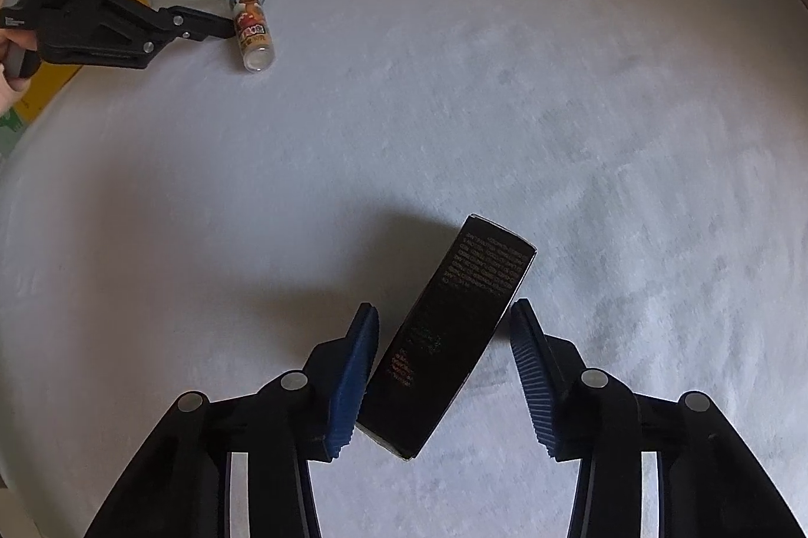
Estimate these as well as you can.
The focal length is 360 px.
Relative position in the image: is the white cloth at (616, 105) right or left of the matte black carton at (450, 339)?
right
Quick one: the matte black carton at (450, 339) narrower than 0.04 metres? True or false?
true
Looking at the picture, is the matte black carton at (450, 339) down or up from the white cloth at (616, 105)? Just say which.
down
